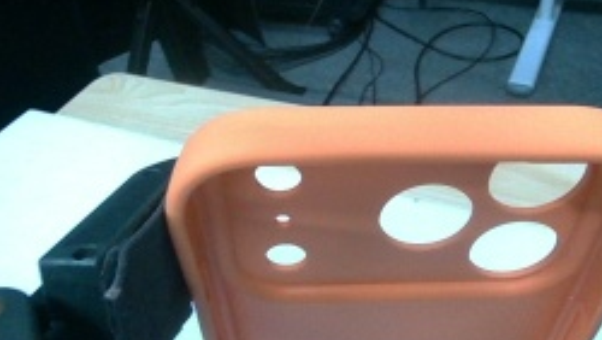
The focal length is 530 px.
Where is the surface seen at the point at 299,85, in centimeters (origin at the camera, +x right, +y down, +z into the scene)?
(0.0, -25.3, 157.0)

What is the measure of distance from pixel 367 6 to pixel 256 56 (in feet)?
1.452

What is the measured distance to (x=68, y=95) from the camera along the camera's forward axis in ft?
4.537

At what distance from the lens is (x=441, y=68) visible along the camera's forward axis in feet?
4.942

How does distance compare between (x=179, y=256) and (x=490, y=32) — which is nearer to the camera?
(x=179, y=256)

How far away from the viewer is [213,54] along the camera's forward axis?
163.9 cm

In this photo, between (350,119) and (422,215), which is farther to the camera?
(422,215)

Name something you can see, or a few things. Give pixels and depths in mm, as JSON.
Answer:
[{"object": "phone case", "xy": [420, 268], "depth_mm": 88}]

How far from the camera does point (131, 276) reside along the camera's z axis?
0.070 meters

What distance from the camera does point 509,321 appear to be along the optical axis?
3.61 inches

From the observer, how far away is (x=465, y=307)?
0.295 feet

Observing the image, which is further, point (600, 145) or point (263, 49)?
point (263, 49)

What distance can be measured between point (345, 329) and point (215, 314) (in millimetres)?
23

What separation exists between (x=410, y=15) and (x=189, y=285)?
178.2 centimetres

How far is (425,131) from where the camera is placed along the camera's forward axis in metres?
0.067

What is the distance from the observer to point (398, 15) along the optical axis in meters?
1.749

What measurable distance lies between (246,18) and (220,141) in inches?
59.51

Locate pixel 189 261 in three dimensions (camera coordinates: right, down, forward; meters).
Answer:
(-0.016, 0.013, 0.079)
